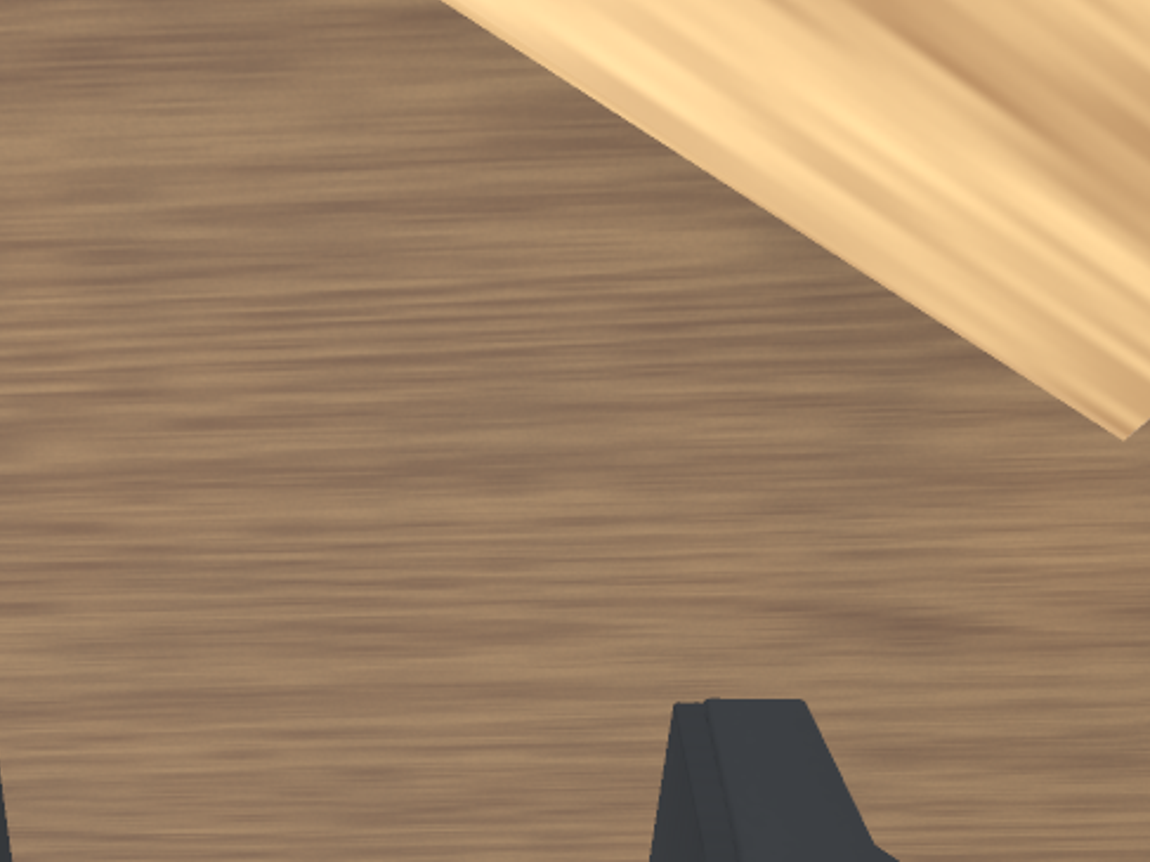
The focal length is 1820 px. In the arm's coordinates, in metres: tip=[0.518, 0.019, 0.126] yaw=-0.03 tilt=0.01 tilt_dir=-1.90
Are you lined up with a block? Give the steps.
Block: pixel (853, 20)
Going straight down, the gripper lands at: (337, 114)
Offset right in the picture ≈ 0.055 m
Offset up in the picture ≈ 0.026 m
Picture right, in the arm's axes = (cos(yaw), sin(yaw)) = (cos(-0.03), sin(-0.03)) = (1.000, -0.030)
Picture up, in the arm's axes = (-sin(yaw), cos(yaw)) = (0.030, 1.000)
Move = offset right * picture right + offset up * picture up = 0.055 * (1.000, -0.030) + 0.026 * (0.030, 1.000) = (0.056, 0.024) m
New position = tip + move = (0.518, 0.019) + (0.056, 0.024) = (0.574, 0.043) m
Distance to move = sqrt(0.056^2 + 0.024^2) = 0.061 m
Lined up (within 0.02 m)? 0.061 >= 0.02, so no
